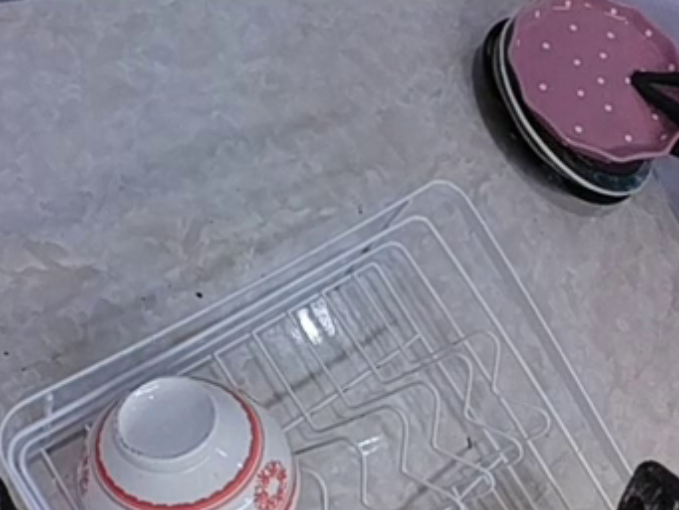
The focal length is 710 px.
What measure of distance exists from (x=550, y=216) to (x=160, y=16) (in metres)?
0.393

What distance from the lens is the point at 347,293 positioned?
50.6cm

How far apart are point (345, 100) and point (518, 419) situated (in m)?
0.296

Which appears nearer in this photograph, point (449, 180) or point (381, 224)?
point (381, 224)

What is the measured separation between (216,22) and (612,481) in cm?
51.2

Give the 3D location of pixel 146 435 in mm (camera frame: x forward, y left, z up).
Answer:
(301, 85, -82)

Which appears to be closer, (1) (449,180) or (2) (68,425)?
(2) (68,425)

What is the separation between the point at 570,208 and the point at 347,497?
37.1cm

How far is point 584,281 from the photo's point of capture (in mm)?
634

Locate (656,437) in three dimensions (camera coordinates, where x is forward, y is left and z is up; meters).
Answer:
(0.607, -0.297, -0.177)

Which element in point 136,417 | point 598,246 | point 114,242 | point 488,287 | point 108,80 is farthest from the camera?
point 598,246

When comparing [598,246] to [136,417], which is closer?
[136,417]

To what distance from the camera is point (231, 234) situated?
480 mm

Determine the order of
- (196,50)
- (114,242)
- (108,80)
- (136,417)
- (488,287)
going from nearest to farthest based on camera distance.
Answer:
(136,417) < (114,242) < (108,80) < (196,50) < (488,287)

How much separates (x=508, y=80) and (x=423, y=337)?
0.250m

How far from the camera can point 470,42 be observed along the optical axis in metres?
0.692

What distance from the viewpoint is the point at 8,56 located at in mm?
443

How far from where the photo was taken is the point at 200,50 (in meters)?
0.524

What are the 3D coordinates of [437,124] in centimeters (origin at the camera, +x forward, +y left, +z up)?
(61.8, -8.8, 11.5)

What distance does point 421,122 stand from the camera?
0.609m

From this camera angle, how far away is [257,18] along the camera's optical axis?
56.5cm

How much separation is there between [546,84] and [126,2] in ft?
1.250

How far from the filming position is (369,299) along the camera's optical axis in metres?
0.513
